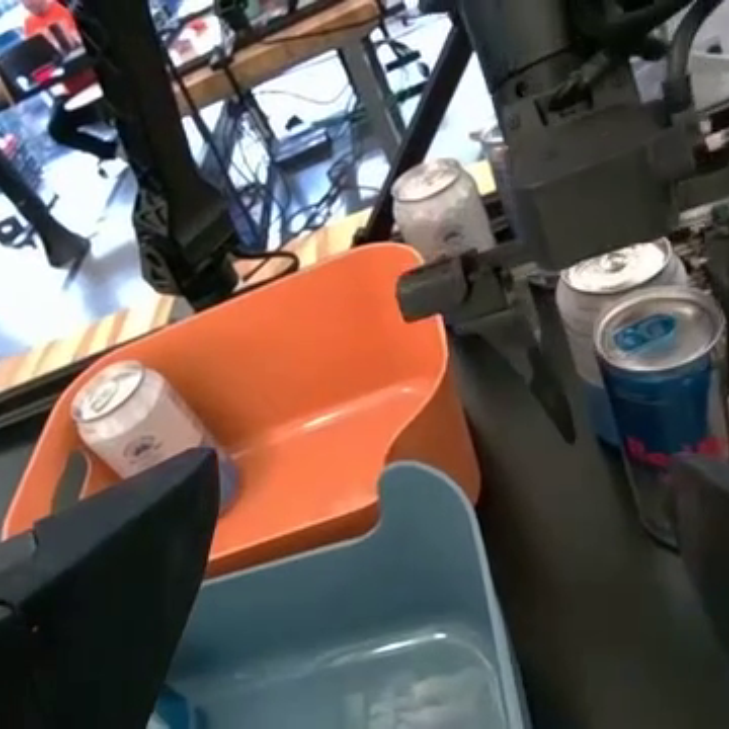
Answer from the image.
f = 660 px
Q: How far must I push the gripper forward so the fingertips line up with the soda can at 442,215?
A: 38 cm
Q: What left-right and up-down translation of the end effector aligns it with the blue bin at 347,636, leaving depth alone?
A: 3 cm left, then 21 cm down
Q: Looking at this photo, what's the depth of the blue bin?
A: 37 cm
